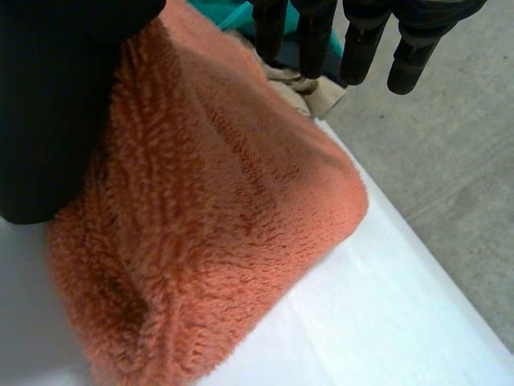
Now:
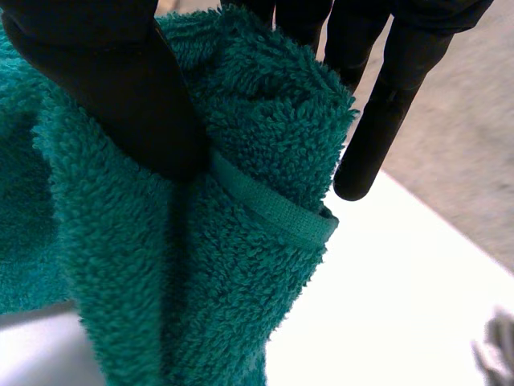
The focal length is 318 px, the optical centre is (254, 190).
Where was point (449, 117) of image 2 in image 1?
out of view
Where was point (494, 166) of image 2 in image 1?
out of view
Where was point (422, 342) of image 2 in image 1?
out of view
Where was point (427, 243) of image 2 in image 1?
out of view
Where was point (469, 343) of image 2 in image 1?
out of view
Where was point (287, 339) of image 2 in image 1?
out of view
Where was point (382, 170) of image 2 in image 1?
[502, 341]
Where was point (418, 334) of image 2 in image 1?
out of view
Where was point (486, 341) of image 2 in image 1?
out of view
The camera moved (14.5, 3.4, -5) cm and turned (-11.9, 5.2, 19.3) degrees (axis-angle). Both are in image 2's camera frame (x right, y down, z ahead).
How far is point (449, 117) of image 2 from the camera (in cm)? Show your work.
Same point in image 1: out of view, so can't triangulate
Depth ≈ 55.3 cm
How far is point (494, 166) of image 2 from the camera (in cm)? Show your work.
Same point in image 1: out of view, so can't triangulate
Depth ≈ 53.5 cm
